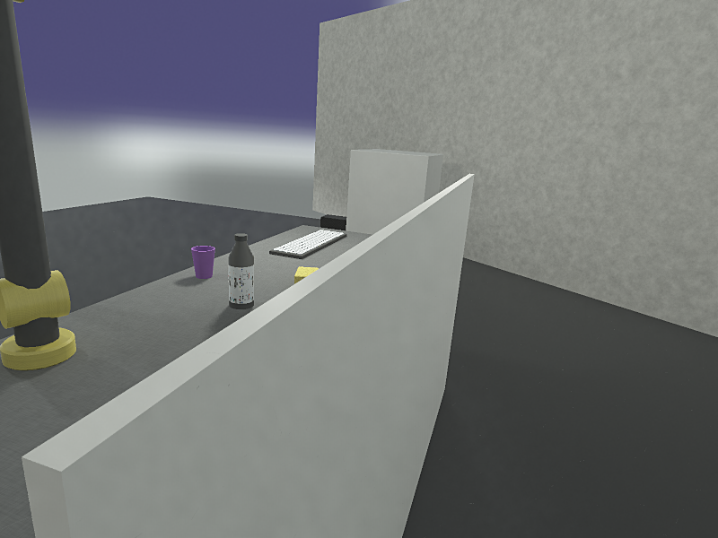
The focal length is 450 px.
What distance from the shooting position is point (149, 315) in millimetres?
1045

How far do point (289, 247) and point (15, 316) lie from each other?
0.97 meters

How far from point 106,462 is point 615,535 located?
1.67 metres

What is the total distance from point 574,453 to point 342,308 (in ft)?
5.57

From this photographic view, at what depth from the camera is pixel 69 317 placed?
100.3 centimetres

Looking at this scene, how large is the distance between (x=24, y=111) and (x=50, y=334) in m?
0.38

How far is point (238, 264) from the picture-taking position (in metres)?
1.08

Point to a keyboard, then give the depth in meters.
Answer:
(308,244), 1.725 meters

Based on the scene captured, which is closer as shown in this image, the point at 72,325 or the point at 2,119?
the point at 2,119

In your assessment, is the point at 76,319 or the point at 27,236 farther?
the point at 76,319

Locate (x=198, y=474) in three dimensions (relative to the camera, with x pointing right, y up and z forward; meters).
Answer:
(-0.090, -0.116, 0.255)

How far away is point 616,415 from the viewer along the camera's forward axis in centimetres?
202.8

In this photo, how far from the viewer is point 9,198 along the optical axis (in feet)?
2.38

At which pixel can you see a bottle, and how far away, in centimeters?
(240, 274), 108.8 centimeters

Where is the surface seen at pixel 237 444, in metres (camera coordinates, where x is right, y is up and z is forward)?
(-0.079, -0.113, 0.292)

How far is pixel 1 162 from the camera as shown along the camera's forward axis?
71.0 centimetres

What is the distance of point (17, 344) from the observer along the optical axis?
0.80 m

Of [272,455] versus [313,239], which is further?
[313,239]

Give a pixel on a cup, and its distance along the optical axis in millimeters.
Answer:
(203, 261), 1291 millimeters

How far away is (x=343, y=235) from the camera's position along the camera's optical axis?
6.337 ft
